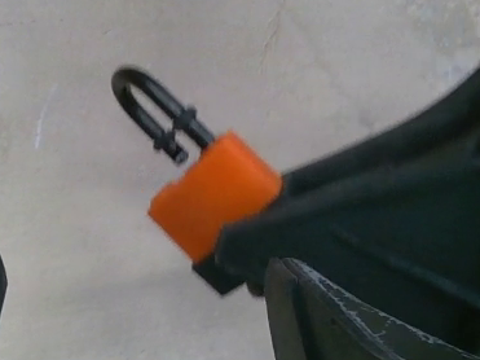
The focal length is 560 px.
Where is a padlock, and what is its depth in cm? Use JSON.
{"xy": [224, 191], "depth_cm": 18.1}
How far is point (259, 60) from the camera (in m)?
0.334
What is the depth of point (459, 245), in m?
0.153
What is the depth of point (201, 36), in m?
0.322
